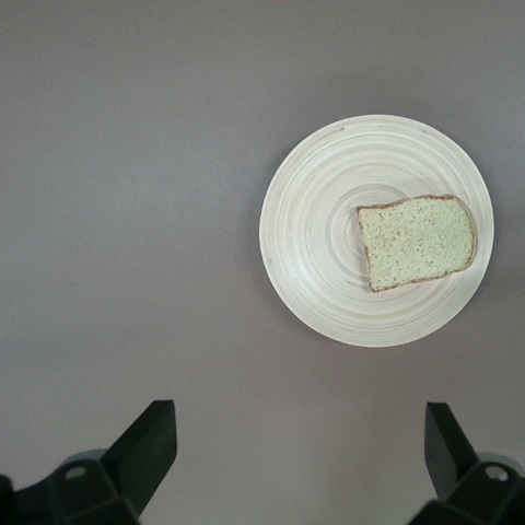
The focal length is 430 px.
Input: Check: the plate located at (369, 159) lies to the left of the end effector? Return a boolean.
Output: false
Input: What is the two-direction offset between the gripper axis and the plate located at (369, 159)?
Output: right: 6.4 cm / up: 16.8 cm
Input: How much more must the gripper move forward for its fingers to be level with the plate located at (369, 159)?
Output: about 40.3 cm
